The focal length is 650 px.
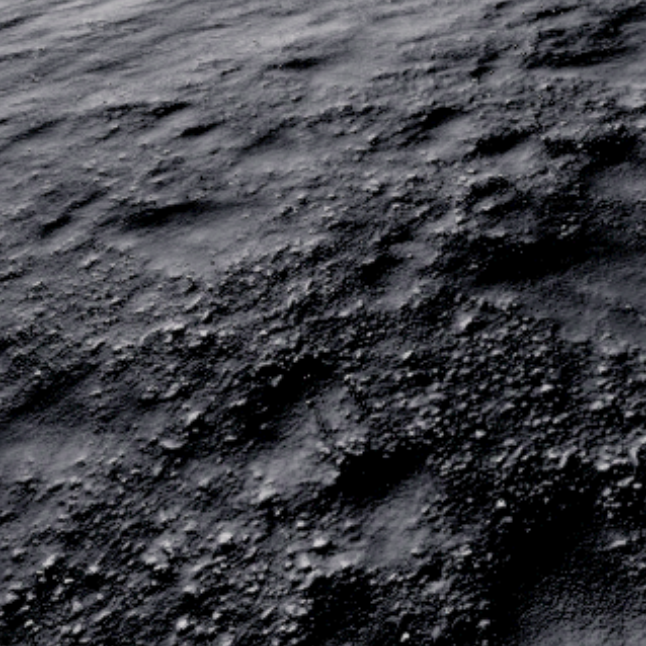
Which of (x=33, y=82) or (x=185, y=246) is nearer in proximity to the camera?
(x=185, y=246)

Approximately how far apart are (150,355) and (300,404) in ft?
5.05

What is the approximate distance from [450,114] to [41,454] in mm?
5722

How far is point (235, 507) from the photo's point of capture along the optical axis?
476 centimetres

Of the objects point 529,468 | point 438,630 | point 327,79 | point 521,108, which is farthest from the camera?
point 327,79

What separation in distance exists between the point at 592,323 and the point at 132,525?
377 cm

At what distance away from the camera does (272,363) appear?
18.2 feet

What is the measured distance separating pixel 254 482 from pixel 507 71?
6412 millimetres

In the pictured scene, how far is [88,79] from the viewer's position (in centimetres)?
1117

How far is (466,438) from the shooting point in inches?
187

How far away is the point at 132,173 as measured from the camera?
825 centimetres

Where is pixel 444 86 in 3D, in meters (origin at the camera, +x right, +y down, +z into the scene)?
(1.64, -3.21, 8.31)

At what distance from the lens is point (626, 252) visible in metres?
5.58

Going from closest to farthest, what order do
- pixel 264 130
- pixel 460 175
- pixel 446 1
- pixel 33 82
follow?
1. pixel 460 175
2. pixel 264 130
3. pixel 446 1
4. pixel 33 82

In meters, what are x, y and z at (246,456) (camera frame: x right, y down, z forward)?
(-0.56, 0.95, 5.01)

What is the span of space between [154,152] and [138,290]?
2813 mm

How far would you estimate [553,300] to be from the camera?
539 centimetres

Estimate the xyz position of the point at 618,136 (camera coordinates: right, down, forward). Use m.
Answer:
(3.20, -2.03, 6.68)

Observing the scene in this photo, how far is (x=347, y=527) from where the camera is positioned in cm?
451

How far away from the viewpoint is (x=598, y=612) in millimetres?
3895

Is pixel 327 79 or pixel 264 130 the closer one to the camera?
pixel 264 130

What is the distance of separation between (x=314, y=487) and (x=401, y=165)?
154 inches
